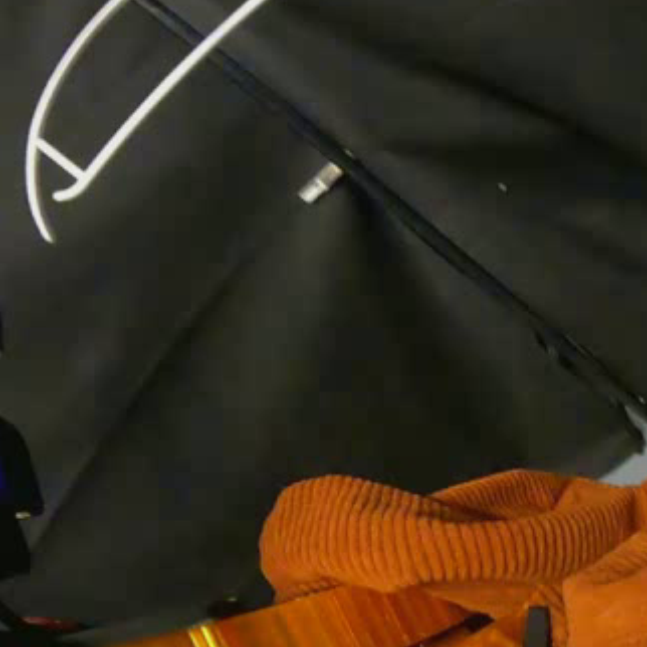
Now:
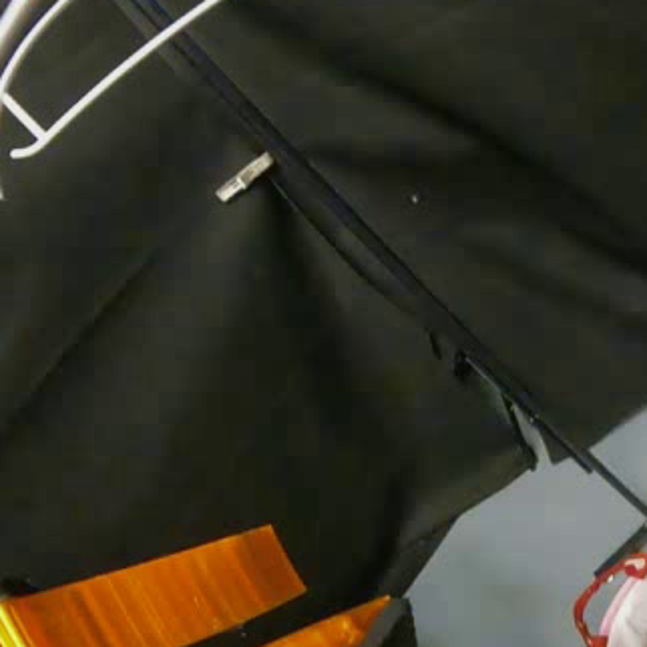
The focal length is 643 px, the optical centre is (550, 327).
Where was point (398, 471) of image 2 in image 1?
[505, 459]
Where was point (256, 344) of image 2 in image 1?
[351, 343]
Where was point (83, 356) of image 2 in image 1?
[175, 367]
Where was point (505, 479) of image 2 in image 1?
[611, 464]
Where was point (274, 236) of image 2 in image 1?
[362, 235]
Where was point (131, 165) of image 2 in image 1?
[208, 177]
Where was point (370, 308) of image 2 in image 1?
[468, 299]
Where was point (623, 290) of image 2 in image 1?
out of view
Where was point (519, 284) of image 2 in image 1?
[617, 268]
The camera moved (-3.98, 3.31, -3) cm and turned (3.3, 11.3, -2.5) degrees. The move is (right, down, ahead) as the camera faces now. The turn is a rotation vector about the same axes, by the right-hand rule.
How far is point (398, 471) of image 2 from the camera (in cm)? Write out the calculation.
Match in image 1: (505, 459)
Lens distortion: too large to triangulate
Depth ~ 111.3 cm
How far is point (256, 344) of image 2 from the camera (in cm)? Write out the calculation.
Match in image 1: (351, 343)
Lens distortion: too large to triangulate
Depth ~ 87.7 cm
